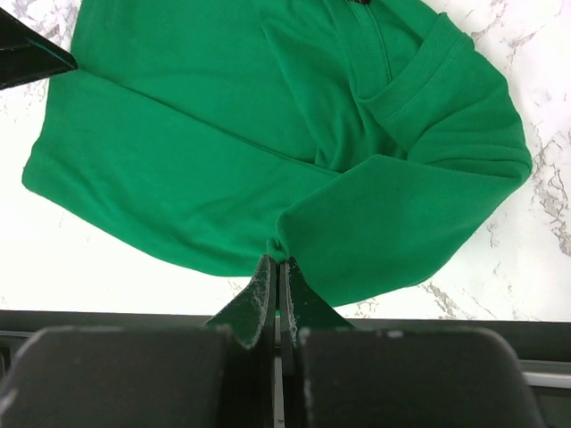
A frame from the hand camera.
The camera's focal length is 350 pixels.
The distance from the camera to the spot at column 54, row 273 comes out to 0.385 metres.
The distance from the camera to the spot at column 212, row 176 comes out to 0.314 metres.
The distance from the camera to the spot at column 141, row 52 comes out to 0.328 metres.
The distance from the camera to the spot at column 96, row 184 comes out to 0.351 metres.
The distance from the camera to the spot at column 22, row 304 comes out to 0.404 metres.
